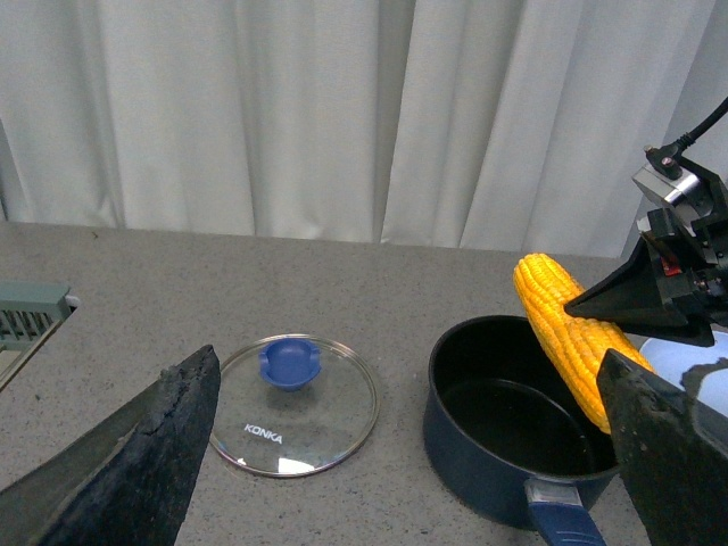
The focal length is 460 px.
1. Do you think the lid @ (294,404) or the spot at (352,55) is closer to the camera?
the lid @ (294,404)
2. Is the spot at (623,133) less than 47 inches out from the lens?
yes
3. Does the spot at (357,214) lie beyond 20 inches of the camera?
yes
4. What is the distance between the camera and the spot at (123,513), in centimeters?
6.7 centimeters
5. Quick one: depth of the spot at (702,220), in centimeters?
23.6 centimeters
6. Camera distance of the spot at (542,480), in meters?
0.302 meters
